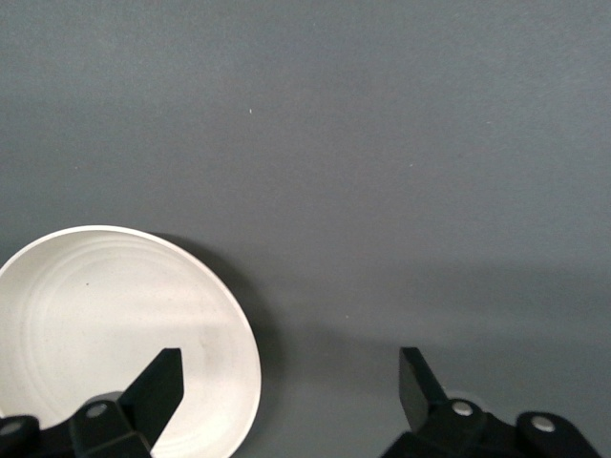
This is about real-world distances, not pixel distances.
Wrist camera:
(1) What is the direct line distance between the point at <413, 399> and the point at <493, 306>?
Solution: Approx. 158 millimeters.
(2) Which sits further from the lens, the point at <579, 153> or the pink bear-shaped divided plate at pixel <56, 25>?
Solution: No pink bear-shaped divided plate in this image.
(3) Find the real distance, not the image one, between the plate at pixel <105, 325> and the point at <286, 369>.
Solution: Approx. 139 millimeters.
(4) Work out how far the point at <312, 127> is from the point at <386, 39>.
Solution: Approx. 69 millimeters.
